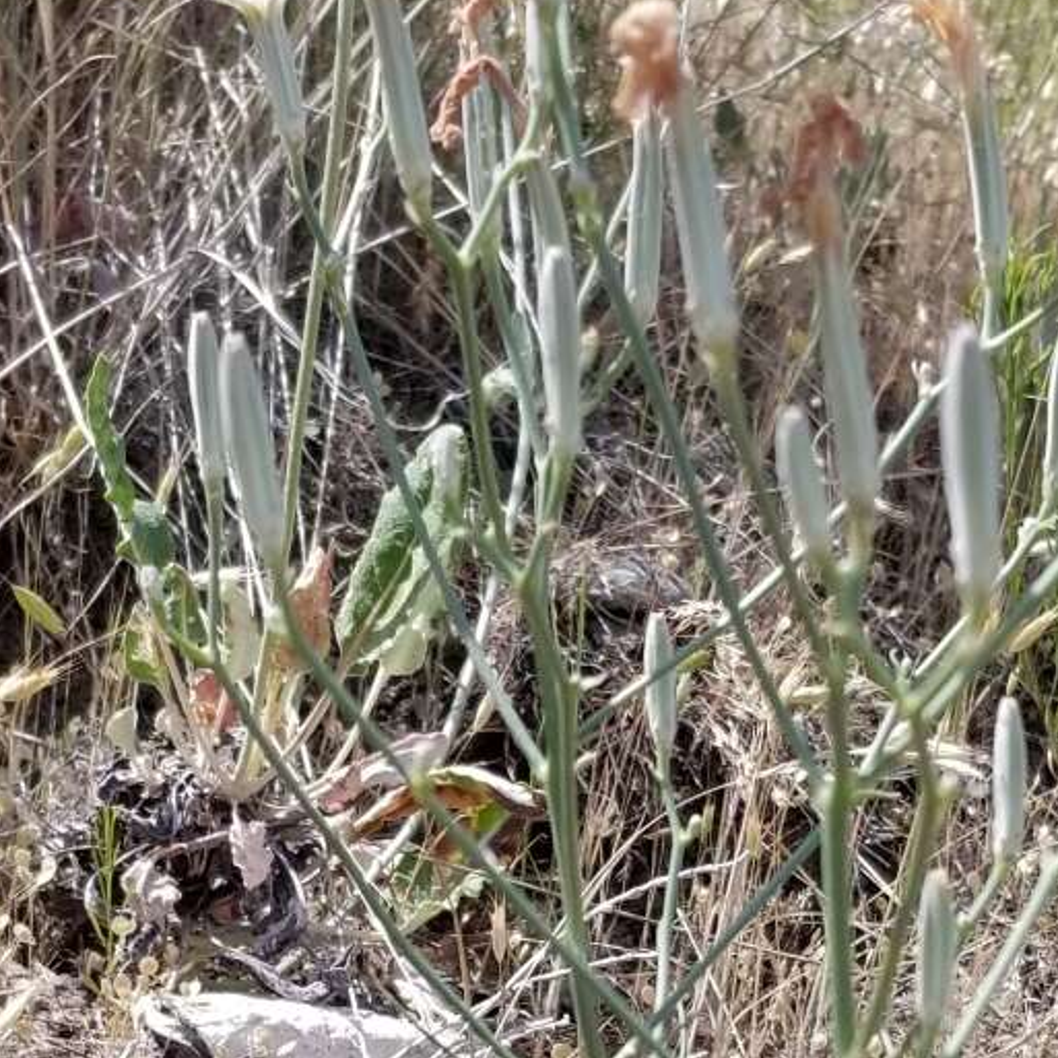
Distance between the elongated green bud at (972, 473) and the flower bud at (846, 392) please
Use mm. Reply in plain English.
The distance is about 12 millimeters.
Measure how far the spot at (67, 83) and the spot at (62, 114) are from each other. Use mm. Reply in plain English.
Approximately 9 millimeters.
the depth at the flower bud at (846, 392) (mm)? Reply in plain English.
Depth: 276 millimeters.
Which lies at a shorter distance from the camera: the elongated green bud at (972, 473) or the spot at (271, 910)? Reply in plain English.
The elongated green bud at (972, 473) is in front.
